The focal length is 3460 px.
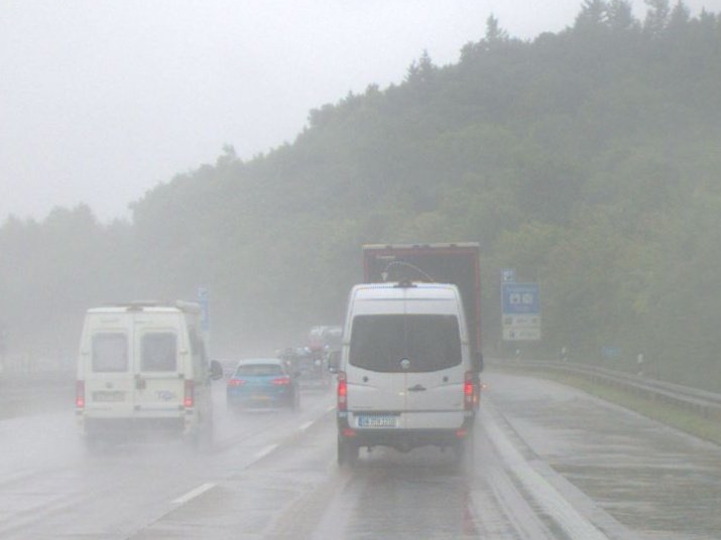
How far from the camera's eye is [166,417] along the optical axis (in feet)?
183

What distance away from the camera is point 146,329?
5556 centimetres

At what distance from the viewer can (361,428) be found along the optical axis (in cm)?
4796

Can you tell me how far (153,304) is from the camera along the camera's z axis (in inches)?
2189

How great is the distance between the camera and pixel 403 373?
158 feet

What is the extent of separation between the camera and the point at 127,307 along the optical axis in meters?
55.6

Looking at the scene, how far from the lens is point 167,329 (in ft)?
182

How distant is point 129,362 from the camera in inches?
2188

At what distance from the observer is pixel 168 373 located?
2186 inches
